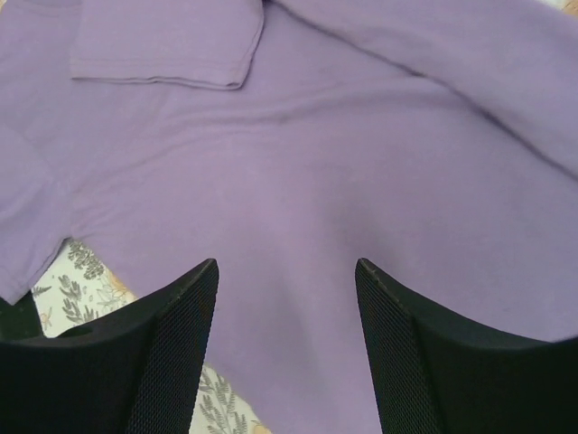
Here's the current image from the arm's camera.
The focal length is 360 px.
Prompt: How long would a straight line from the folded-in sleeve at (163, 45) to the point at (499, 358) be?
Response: Roughly 0.366 metres.

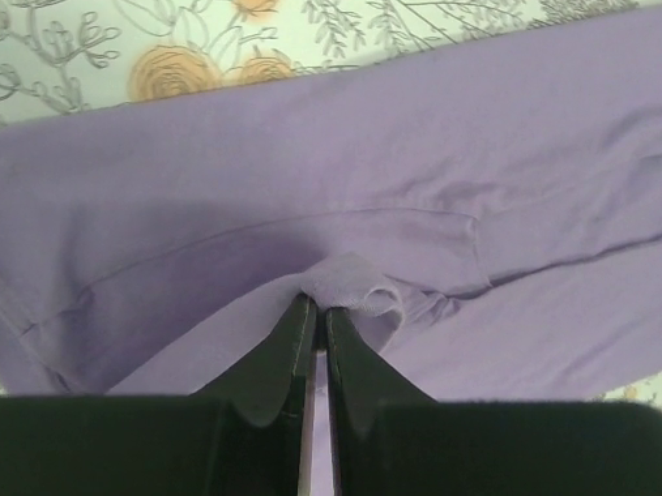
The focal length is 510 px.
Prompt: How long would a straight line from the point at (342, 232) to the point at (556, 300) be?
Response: Roughly 0.160 metres.

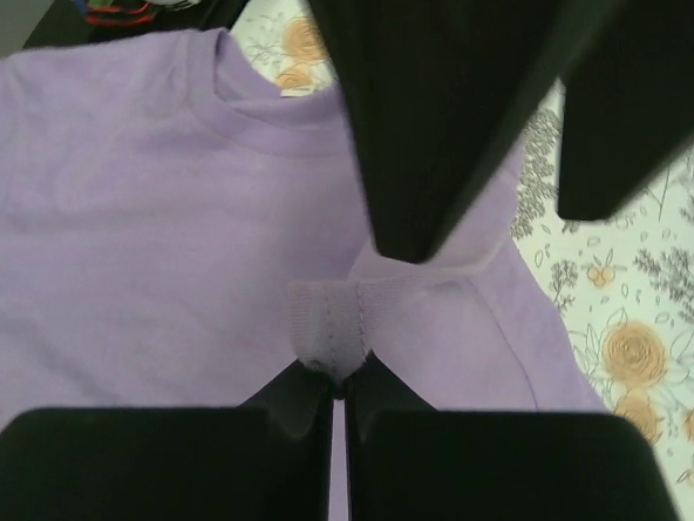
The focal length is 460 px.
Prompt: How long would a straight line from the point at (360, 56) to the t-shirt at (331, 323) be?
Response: Roughly 0.054 metres.

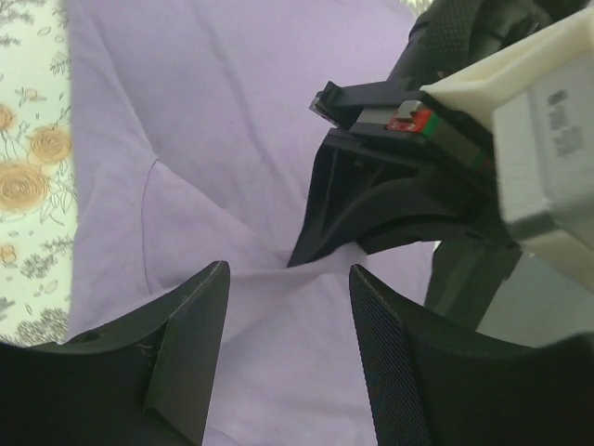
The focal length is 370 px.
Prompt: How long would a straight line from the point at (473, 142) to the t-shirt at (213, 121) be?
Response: Roughly 0.282 metres.

